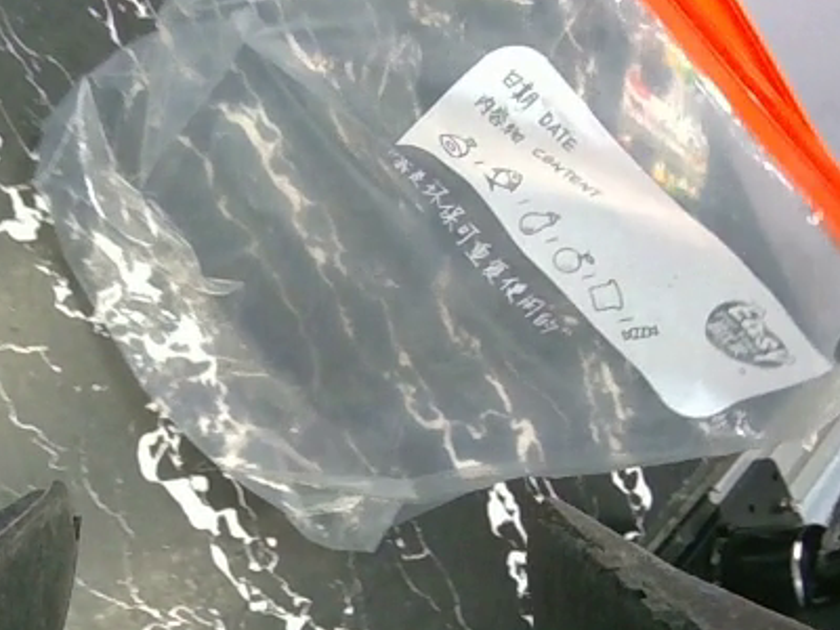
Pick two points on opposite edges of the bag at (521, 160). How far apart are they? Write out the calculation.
Actual size ≈ 25.1 cm
Edges: (166, 411), (736, 9)
Apparent size = √((736 − 166)² + (411 − 9)²) = 697 px
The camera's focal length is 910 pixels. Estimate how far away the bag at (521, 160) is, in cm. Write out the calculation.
Distance from the camera = focal length × actual size / apparent size = 910 × 25.1 / 697 = 32.8 cm
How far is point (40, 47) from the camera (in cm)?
38.4
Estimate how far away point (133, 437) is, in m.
0.375
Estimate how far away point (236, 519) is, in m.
0.396
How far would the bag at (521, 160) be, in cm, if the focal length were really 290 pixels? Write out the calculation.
Distance from the camera = focal length × actual size / apparent size = 290 × 25.1 / 697 = 10.4 cm
